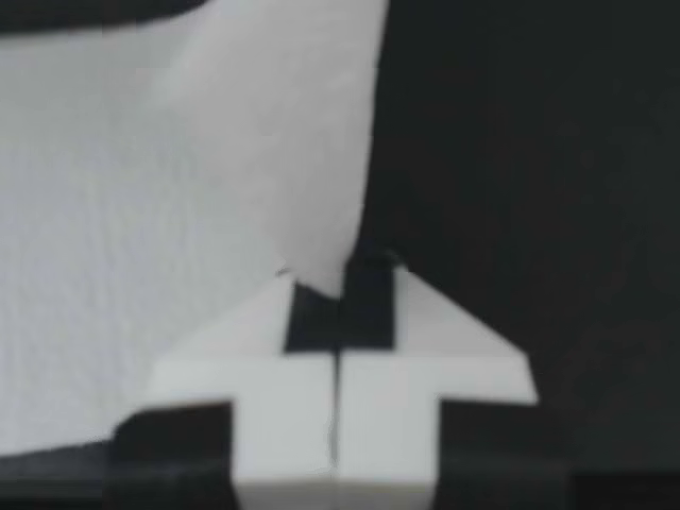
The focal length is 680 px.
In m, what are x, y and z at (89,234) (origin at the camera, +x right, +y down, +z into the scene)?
(-0.082, -0.010, 0.224)

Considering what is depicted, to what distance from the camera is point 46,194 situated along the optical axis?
22.7cm

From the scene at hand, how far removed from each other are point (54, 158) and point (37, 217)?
0.069 feet

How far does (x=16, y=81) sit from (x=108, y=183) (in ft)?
0.166

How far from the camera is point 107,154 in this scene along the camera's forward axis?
23.0 cm

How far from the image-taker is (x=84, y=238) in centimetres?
22.4

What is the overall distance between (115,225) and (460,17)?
0.485 ft

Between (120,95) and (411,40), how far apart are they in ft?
0.352

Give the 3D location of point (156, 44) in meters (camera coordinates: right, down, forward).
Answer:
(-0.064, -0.078, 0.240)

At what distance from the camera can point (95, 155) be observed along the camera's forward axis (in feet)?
0.754

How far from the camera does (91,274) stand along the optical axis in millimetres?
222

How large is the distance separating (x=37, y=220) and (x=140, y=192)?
35 millimetres

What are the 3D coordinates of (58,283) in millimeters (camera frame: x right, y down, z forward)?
(-91, 6, 221)

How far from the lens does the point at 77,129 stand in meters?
0.232

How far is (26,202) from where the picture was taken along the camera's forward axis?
0.226 metres

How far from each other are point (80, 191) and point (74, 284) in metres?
0.031

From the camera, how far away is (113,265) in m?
0.222

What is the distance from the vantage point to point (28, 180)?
0.227 m
